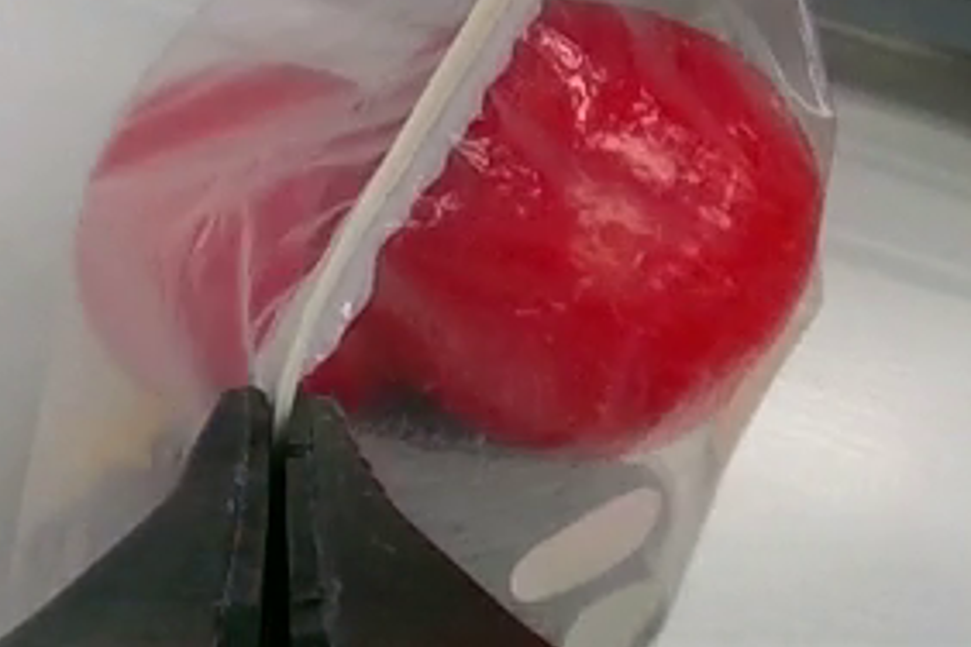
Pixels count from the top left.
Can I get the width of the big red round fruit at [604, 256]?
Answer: The big red round fruit at [604, 256] has a width of 61 millimetres.
